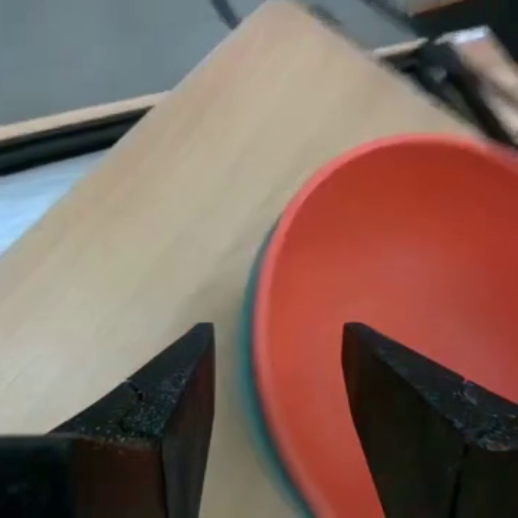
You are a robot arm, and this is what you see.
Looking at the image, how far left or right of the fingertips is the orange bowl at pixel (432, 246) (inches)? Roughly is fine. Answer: Right by 4 inches
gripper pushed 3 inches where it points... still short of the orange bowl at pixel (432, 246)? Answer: Yes
